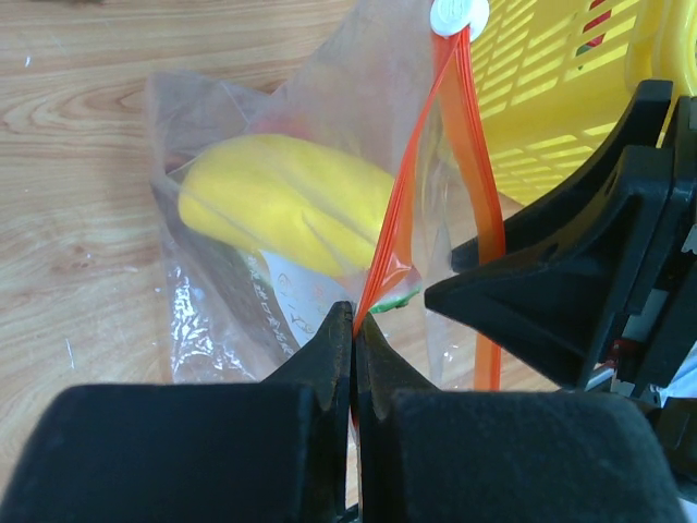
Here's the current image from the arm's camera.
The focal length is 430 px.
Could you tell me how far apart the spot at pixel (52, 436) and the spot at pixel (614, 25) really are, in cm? 27.3cm
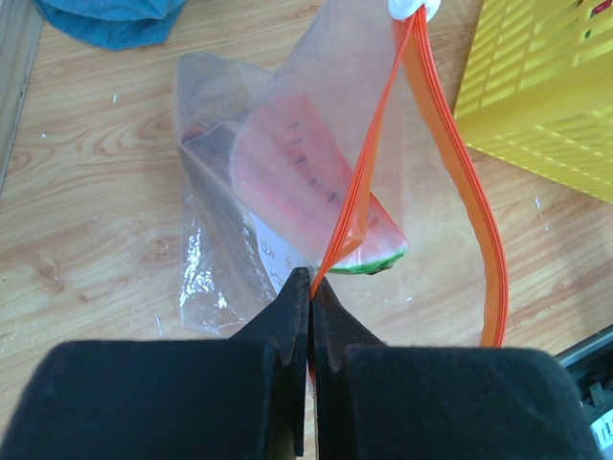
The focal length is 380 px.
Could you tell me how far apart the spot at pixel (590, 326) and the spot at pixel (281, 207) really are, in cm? 43.1cm
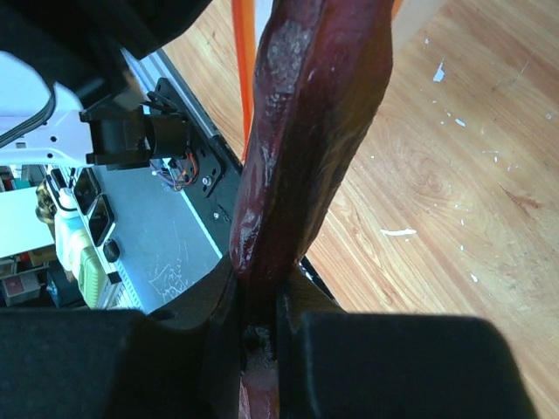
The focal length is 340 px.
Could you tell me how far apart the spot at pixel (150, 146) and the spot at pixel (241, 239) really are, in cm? 40.4cm
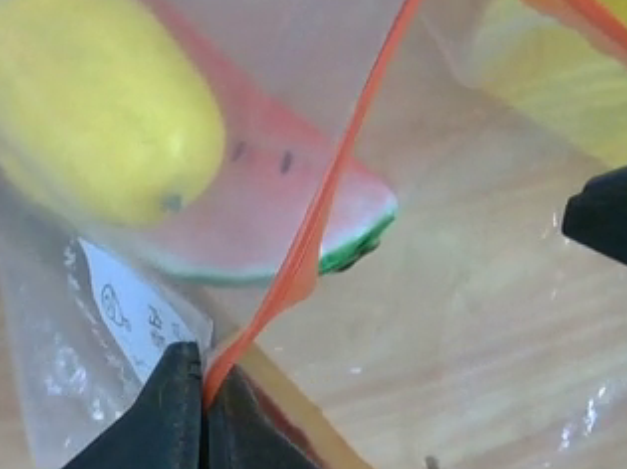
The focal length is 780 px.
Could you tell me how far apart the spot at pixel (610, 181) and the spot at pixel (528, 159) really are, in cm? 27.5cm
